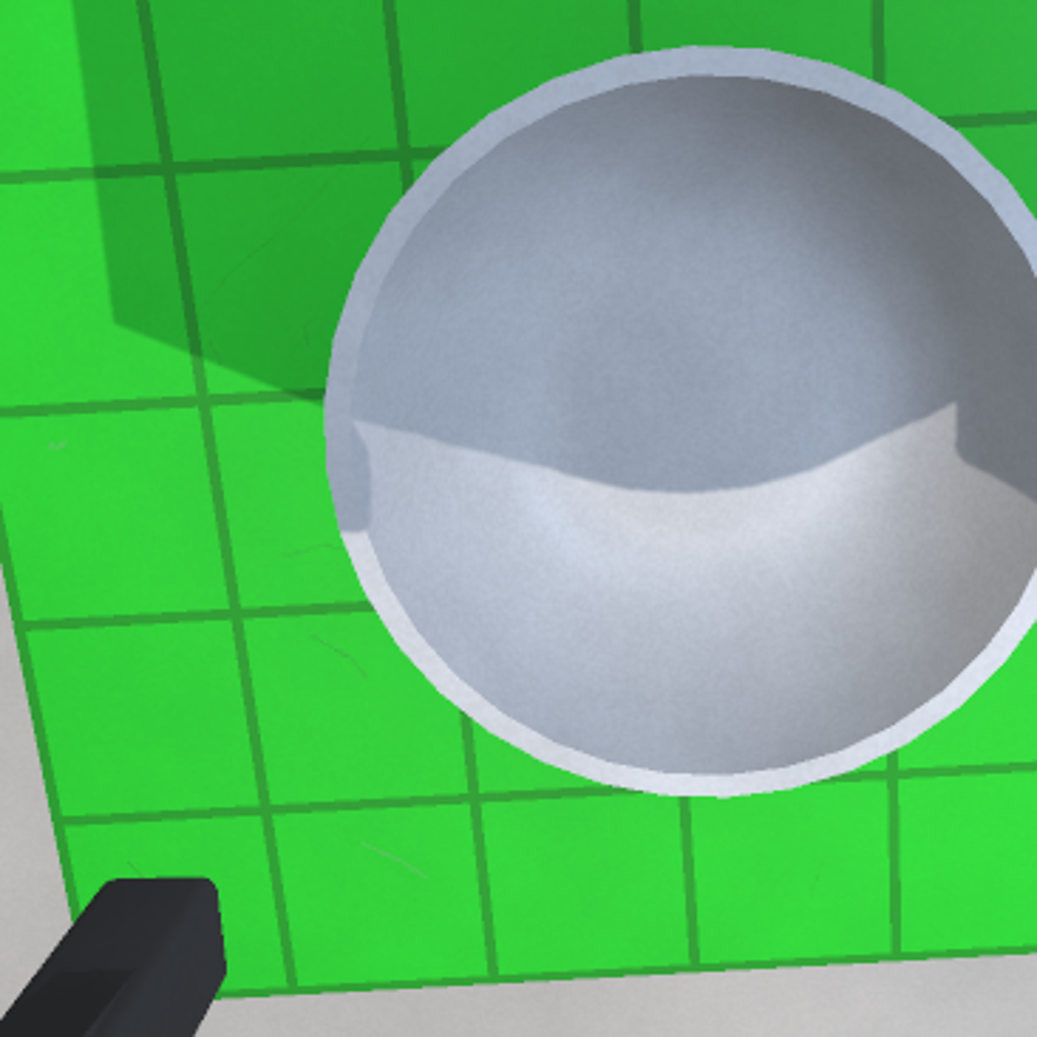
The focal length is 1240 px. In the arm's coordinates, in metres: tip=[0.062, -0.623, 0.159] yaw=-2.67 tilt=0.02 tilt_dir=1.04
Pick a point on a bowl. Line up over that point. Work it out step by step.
Bowl: at (709, 420)
Going straight down, the gripper lands at: (675, 535)
Gap right in the image ≈ 0.005 m
Gap up in the image ≈ 0.017 m
Image right, in the arm's axes = (cos(yaw), sin(yaw)) = (cos(-2.67), sin(-2.67)) = (-0.891, -0.454)
Image up, in the arm's axes = (-sin(yaw), cos(yaw)) = (0.454, -0.891)
Move = gap right × image right + gap up × image up = 0.005 × (-0.891, -0.454) + 0.017 × (0.454, -0.891) = (0.003, -0.017) m
Target = tip + move = (0.062, -0.623) + (0.003, -0.017) = (0.065, -0.640) m
Length of the move = √(0.003² + (-0.017)²) = 0.017 m
Already lined up (within 0.02 m)? 0.017 < 0.02, so yes
